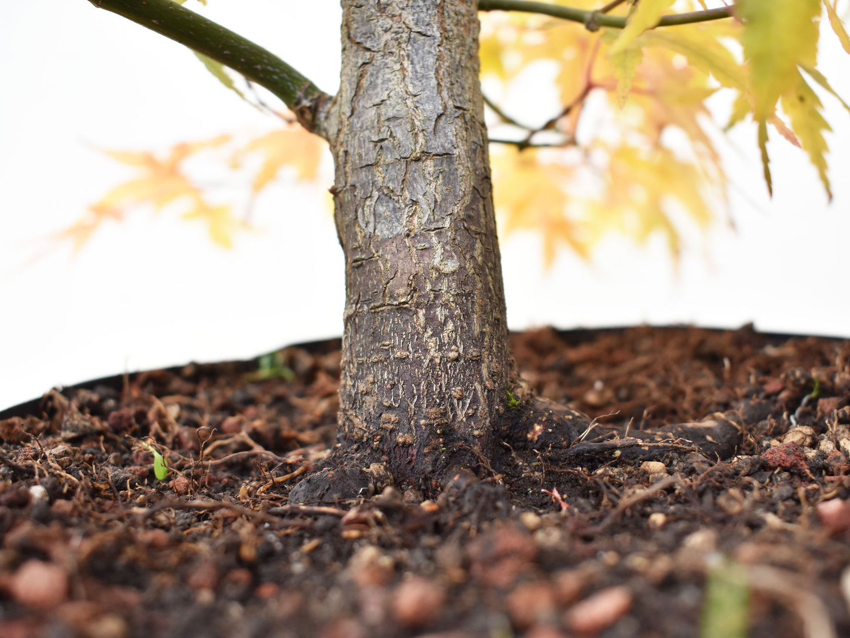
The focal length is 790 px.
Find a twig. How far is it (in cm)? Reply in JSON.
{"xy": [216, 507], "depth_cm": 19.1}
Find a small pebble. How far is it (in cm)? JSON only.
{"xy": [39, 584], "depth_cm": 14.7}
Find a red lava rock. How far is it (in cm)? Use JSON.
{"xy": [502, 555], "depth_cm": 15.7}
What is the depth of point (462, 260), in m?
0.221
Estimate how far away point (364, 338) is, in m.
0.225
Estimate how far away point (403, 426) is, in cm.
21.8
